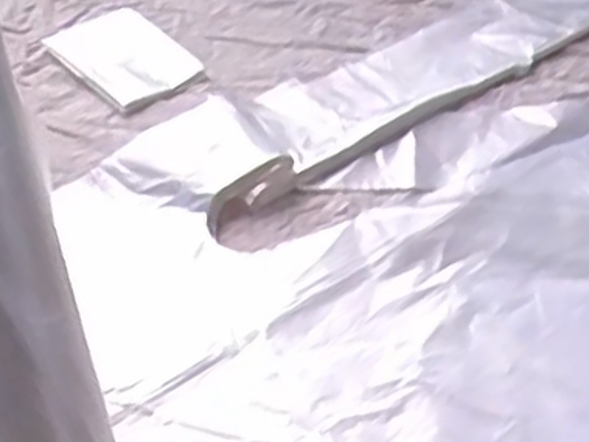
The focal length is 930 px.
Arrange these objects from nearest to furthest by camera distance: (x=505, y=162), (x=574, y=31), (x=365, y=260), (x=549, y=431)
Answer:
(x=549, y=431) → (x=365, y=260) → (x=505, y=162) → (x=574, y=31)

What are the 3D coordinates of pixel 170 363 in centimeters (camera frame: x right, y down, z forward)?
(-5.6, 6.4, 42.7)

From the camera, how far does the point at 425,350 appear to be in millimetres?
442

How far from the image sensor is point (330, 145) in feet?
1.737

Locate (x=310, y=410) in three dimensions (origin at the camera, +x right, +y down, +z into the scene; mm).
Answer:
(7, 84, 415)

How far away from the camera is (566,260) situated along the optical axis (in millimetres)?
486

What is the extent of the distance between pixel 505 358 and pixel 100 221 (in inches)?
8.44

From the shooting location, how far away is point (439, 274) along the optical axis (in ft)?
1.553

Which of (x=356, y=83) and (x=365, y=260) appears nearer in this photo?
(x=365, y=260)

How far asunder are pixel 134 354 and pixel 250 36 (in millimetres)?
255

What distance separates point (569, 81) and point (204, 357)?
1.013ft

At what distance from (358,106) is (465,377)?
192 millimetres

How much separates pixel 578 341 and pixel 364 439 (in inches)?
4.73

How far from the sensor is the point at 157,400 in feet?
1.364

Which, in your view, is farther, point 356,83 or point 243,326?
point 356,83

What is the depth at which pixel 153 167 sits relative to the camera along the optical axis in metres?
0.500

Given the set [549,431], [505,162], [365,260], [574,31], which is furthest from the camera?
[574,31]

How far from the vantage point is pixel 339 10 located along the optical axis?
0.629 m

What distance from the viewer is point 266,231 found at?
1.597 ft

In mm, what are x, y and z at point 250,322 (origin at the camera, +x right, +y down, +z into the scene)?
(-20, 48, 443)

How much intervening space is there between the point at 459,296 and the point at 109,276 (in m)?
0.173

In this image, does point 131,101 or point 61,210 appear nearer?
point 61,210

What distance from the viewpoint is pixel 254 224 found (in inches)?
19.32
